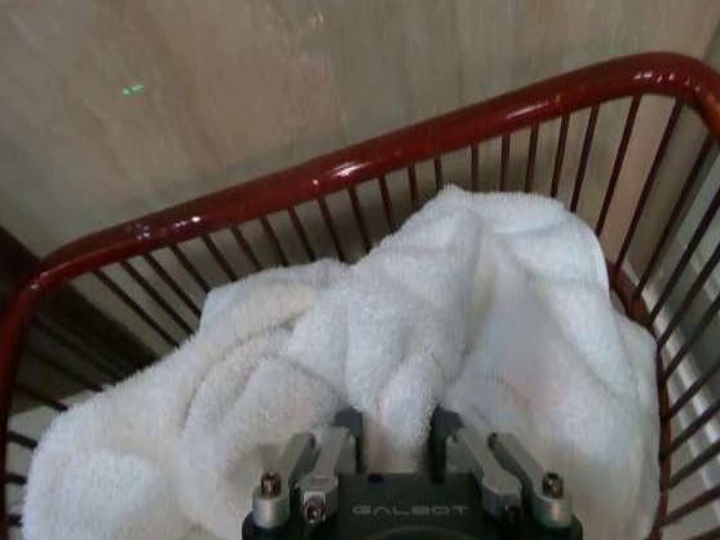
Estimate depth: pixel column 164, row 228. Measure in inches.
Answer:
9.8
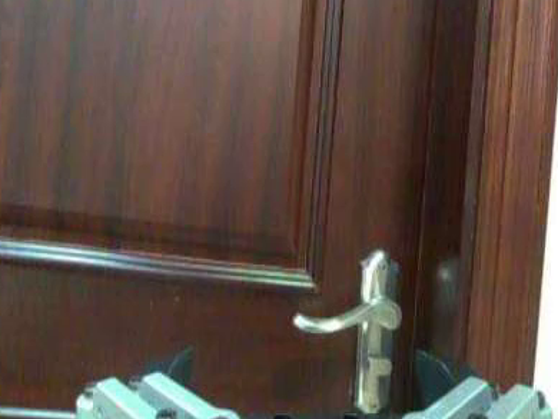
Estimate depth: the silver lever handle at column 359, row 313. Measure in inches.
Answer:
19.1
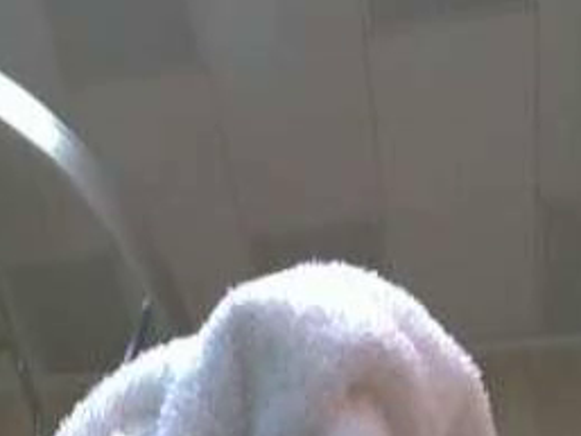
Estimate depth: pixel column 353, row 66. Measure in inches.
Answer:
53.8
